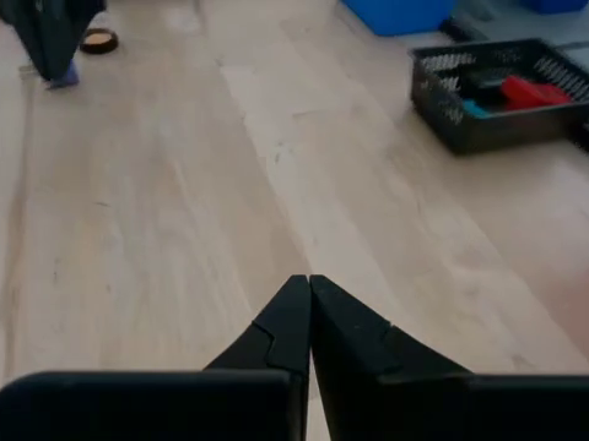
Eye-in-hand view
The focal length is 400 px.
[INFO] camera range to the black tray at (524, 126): 36.3 cm
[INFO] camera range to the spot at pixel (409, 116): 40.1 cm
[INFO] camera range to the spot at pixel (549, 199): 34.4 cm
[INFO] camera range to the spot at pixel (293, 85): 41.9 cm
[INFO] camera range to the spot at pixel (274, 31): 49.1 cm
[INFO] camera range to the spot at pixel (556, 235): 31.8 cm
